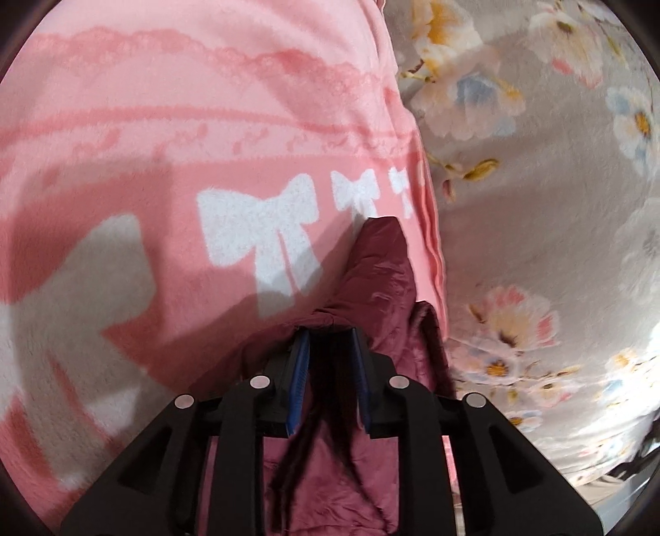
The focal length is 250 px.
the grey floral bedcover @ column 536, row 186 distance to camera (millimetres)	296
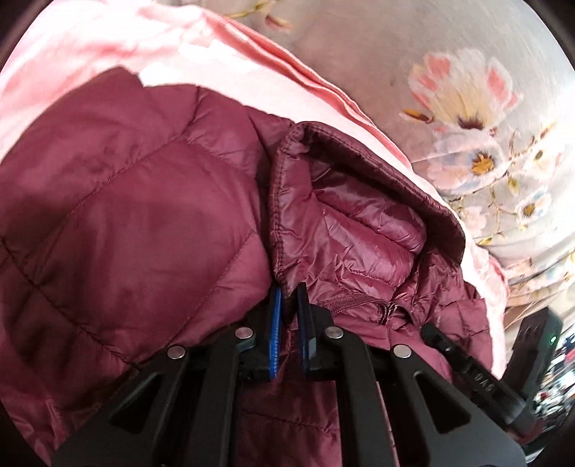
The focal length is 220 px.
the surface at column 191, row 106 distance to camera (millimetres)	121
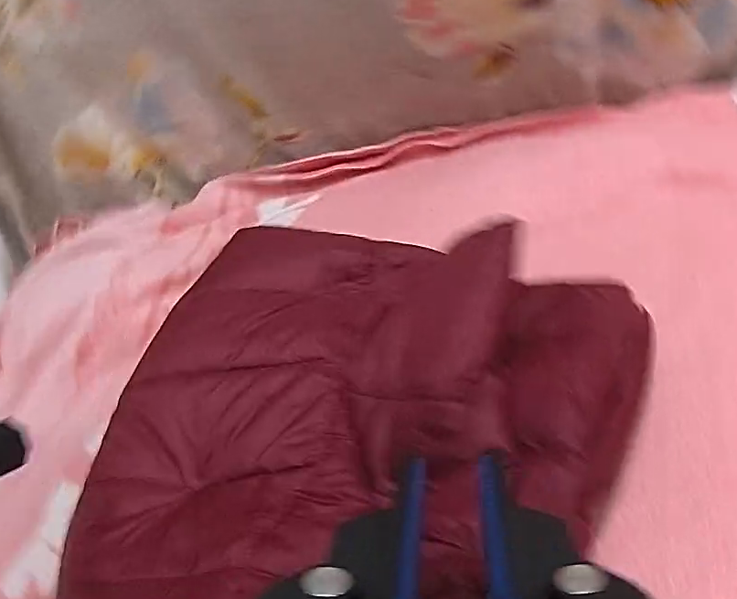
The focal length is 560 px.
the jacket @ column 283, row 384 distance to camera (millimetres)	252
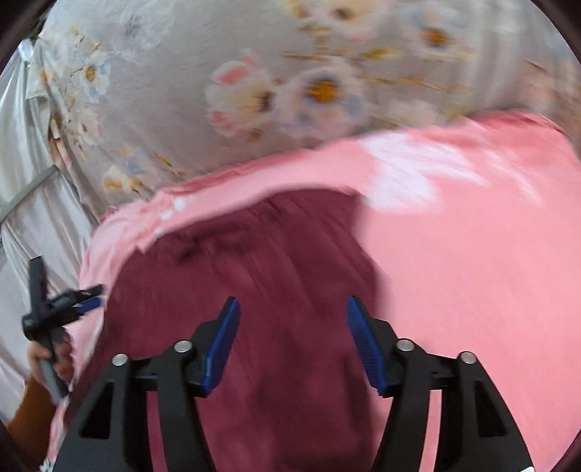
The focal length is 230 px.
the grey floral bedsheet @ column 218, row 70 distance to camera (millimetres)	367
